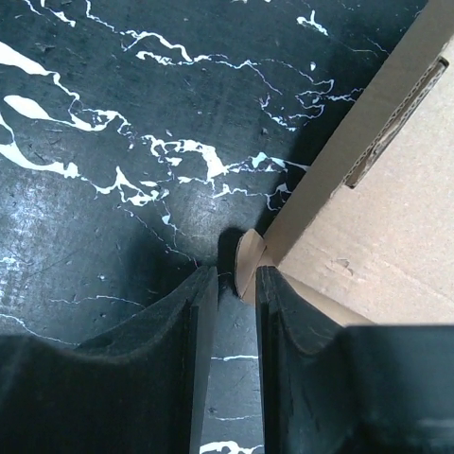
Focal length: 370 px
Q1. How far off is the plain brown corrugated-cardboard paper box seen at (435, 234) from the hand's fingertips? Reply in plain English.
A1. Straight-line range from the fingertips to the plain brown corrugated-cardboard paper box seen at (435, 234): 3.1 in.

